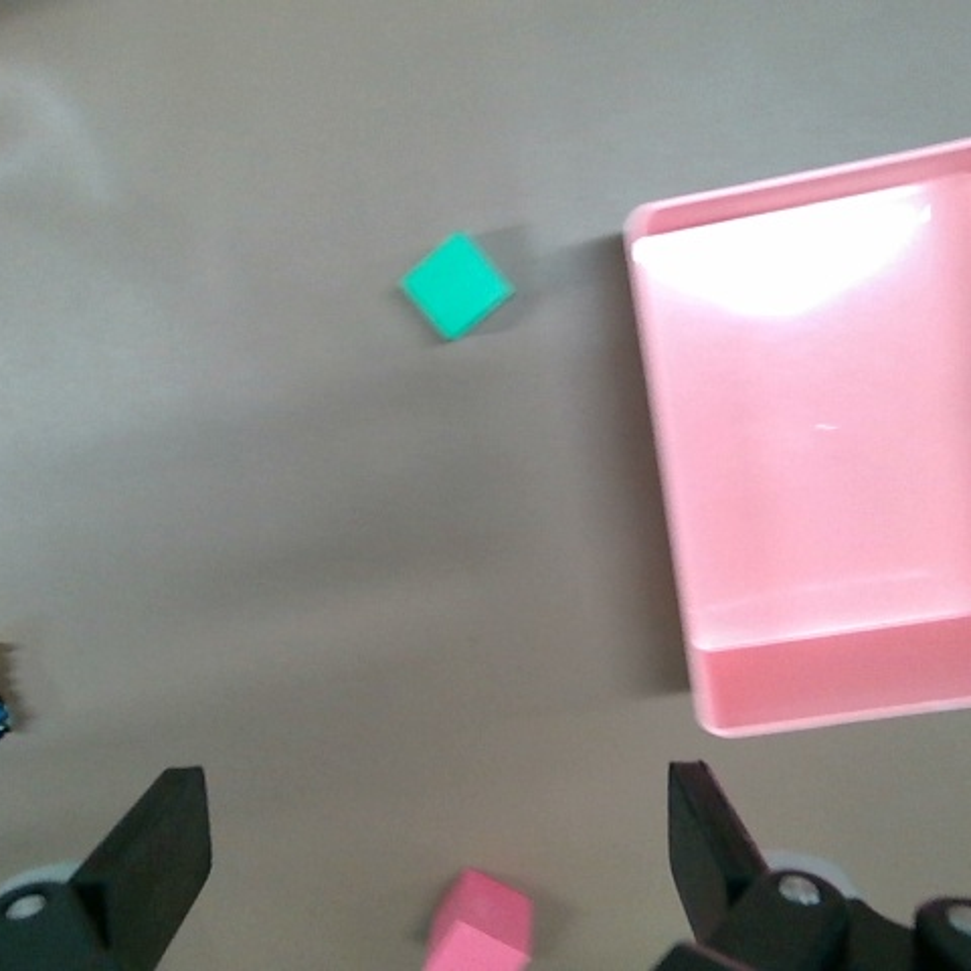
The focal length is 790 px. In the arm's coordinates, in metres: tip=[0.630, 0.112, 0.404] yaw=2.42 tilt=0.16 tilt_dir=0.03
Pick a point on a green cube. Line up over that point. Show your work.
Green cube: at (456, 284)
Going straight down, the gripper lands at: (533, 449)
Offset right in the picture ≈ -0.045 m
Offset up in the picture ≈ 0.111 m
Picture right, in the arm's axes = (cos(yaw), sin(yaw)) = (cos(2.42), sin(2.42)) = (-0.751, 0.661)
Picture up, in the arm's axes = (-sin(yaw), cos(yaw)) = (-0.661, -0.751)
Move = offset right · picture right + offset up · picture up = -0.045 · (-0.751, 0.661) + 0.111 · (-0.661, -0.751) = (-0.040, -0.113) m
Target = tip + move = (0.630, 0.112) + (-0.040, -0.113) = (0.590, -0.001) m
Length of the move = √((-0.040)² + (-0.113)²) = 0.120 m
Lined up before moving (within 0.02 m)? 0.120 ≥ 0.02, so no
